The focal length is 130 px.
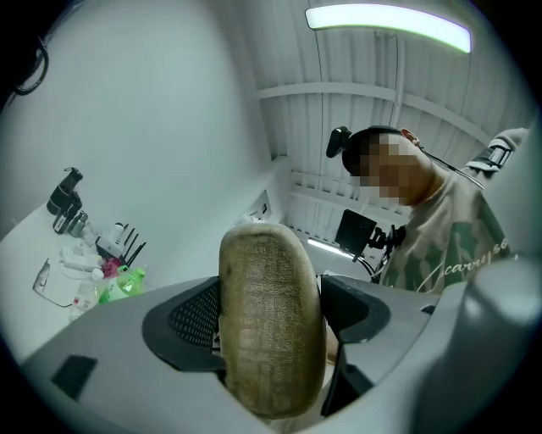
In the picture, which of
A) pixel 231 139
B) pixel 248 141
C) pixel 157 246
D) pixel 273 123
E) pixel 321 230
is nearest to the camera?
pixel 157 246

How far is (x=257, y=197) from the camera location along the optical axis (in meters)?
1.477

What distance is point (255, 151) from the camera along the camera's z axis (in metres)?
1.482

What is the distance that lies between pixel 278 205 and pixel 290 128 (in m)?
1.127

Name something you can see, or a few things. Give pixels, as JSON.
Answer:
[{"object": "shoe", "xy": [271, 255]}]

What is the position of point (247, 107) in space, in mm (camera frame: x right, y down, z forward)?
(-245, -1178, 1135)

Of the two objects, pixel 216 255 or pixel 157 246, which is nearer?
pixel 157 246

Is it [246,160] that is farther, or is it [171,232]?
[246,160]

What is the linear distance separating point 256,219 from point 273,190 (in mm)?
489

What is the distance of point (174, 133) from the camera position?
2.308 feet

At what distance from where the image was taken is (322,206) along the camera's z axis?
2306 mm

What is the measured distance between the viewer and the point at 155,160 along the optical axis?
671 millimetres

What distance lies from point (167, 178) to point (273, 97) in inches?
59.22

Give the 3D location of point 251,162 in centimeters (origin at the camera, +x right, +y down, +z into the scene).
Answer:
(-22.6, -65.6, 150.1)

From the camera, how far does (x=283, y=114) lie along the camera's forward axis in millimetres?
1377

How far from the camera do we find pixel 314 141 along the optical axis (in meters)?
1.486

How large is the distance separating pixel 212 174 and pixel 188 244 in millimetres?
708

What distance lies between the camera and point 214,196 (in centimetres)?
121.4
